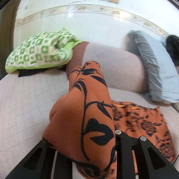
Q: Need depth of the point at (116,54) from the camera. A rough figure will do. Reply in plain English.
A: 46 cm.
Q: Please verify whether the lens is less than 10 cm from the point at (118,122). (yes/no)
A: no
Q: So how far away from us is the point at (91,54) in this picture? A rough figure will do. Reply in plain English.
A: That's 44 cm.
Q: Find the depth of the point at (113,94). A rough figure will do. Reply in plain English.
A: Looks like 42 cm.
